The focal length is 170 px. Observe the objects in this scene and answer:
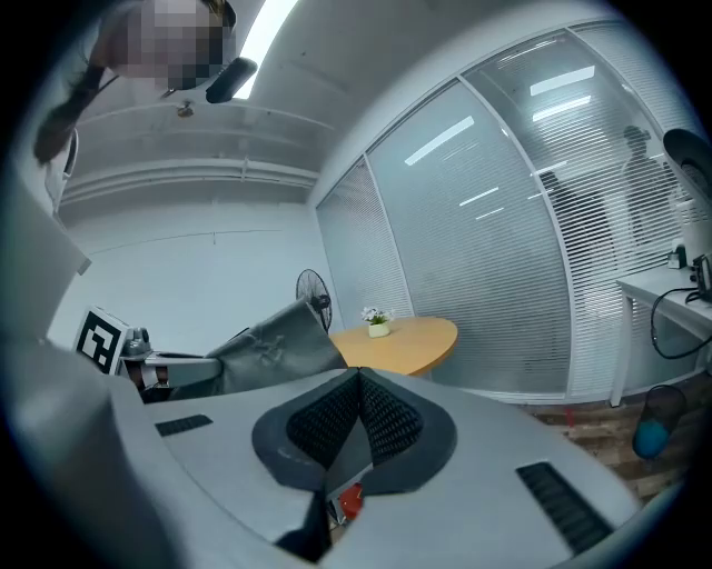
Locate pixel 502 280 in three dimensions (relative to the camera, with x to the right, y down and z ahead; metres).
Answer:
(0.867, -0.031, 0.840)

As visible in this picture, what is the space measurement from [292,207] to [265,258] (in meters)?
0.918

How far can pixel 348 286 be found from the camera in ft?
6.497

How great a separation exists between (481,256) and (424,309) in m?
0.582

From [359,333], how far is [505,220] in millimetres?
1195

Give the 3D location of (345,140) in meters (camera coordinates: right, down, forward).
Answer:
(-0.171, -1.719, 1.610)

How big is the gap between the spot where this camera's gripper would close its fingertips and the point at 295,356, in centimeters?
15.3

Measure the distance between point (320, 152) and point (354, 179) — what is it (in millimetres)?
961

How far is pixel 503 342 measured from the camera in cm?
86.3

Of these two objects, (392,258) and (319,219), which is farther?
(319,219)

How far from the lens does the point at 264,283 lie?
1881 mm

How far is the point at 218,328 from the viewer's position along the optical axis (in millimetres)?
1490

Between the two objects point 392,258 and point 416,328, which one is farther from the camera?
point 392,258

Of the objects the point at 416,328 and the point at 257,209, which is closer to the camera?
the point at 416,328

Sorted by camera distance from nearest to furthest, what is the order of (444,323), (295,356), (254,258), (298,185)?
(295,356) → (444,323) → (254,258) → (298,185)

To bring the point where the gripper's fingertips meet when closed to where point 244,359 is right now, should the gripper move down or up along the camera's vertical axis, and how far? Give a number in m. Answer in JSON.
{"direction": "down", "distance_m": 0.049}

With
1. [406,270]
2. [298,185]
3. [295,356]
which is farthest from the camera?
[298,185]

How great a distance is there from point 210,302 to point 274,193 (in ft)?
5.679

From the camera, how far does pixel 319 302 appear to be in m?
1.854

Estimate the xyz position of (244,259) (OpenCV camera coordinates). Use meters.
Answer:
(-1.401, -0.318, 1.782)

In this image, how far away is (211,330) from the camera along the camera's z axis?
144.1cm

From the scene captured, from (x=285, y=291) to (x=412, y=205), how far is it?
173.1 cm

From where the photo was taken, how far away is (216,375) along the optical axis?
0.554ft

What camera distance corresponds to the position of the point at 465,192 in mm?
907

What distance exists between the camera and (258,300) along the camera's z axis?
180.9 cm

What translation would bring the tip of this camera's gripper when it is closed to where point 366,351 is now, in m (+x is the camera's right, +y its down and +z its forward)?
(0.039, 0.267, 0.671)

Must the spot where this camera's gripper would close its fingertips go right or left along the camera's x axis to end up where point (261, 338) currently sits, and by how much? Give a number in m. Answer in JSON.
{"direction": "left", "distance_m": 0.130}
